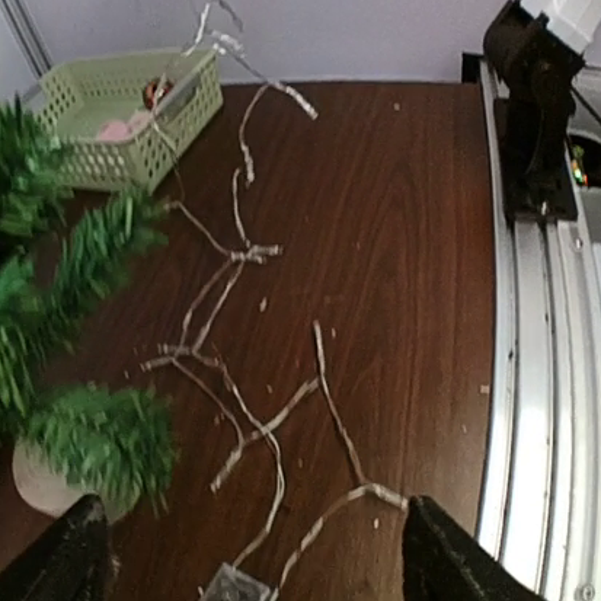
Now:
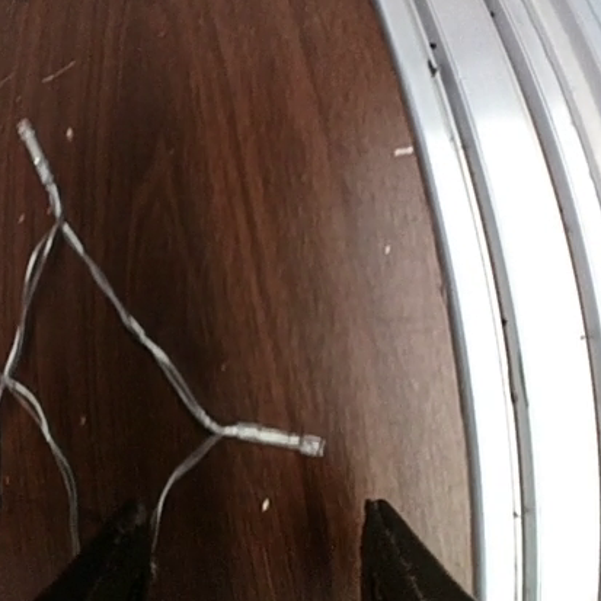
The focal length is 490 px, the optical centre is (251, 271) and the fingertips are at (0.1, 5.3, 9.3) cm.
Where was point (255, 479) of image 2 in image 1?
[376, 511]
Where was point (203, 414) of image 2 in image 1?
[361, 475]
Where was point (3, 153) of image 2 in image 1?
[293, 328]
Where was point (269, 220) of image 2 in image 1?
[418, 403]
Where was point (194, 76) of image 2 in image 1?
[401, 328]
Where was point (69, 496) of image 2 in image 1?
[276, 496]
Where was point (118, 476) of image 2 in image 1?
[309, 493]
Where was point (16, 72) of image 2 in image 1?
[309, 287]
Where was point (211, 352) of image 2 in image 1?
[375, 451]
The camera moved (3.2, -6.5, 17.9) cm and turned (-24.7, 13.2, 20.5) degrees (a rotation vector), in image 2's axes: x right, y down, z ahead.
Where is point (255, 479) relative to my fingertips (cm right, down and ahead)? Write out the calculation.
In image 1: (376, 511)
Lens distortion: too large to triangulate
Estimated depth ≈ 13.7 cm
Right of the camera ≈ 0.1 cm
Down from the camera ≈ 6.2 cm
From the fingertips = (right, down, depth) - fingertips = (0.1, 6.2, 13.7) - (0.1, 5.3, 9.3) = (0.0, 0.9, 4.4) cm
Between the fingers? no
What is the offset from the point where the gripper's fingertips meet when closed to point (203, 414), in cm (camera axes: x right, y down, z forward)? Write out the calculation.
In image 1: (361, 475)
Lens distortion: too large to triangulate
Estimated depth ≈ 14.2 cm
Right of the camera ≈ -1.4 cm
Down from the camera ≈ 4.3 cm
From the fingertips = (right, down, depth) - fingertips = (-1.4, 4.3, 14.2) - (0.1, 5.3, 9.3) = (-1.5, -1.0, 4.9) cm
Between the fingers? no
